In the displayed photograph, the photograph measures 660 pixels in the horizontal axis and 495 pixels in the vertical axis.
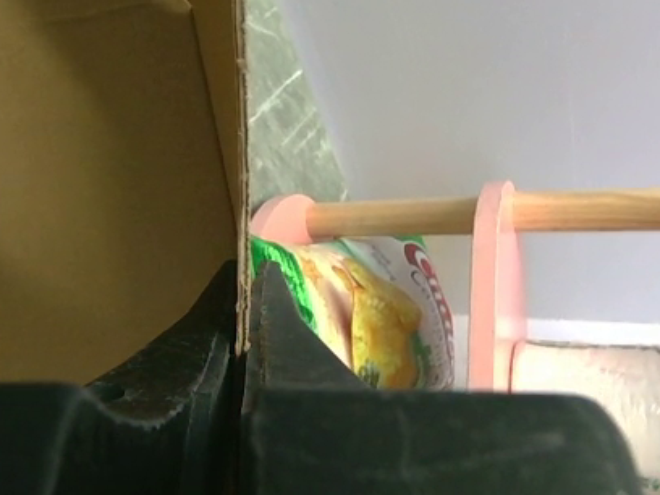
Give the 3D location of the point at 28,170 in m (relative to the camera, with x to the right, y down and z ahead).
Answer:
(-0.080, -0.020, 0.162)

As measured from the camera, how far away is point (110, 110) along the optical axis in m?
0.158

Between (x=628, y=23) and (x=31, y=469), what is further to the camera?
(x=628, y=23)

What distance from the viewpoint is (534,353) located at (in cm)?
44.2

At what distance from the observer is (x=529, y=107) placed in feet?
1.951

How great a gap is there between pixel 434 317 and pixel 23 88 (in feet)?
1.368

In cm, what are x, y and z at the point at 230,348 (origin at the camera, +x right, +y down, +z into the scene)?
(-1.5, 1.5, 9.3)

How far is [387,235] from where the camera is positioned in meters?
0.520

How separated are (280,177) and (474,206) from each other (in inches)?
6.73

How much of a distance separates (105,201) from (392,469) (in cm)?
14.4

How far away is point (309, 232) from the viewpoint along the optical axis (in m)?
0.534

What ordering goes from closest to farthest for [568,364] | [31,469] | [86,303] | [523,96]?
[31,469] → [86,303] → [568,364] → [523,96]

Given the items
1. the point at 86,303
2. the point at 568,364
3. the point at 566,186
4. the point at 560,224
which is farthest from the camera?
the point at 566,186

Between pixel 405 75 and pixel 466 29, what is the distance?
0.244ft

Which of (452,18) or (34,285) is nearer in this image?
(34,285)

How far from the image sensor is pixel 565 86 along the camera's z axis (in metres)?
0.568

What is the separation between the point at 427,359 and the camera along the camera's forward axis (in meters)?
0.497

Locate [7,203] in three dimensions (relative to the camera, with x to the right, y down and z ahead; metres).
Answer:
(-0.087, -0.012, 0.163)

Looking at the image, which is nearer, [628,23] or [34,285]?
[34,285]

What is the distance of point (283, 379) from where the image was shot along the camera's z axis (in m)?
0.080

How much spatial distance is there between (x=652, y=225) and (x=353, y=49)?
11.65 inches

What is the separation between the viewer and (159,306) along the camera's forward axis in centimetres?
16.0
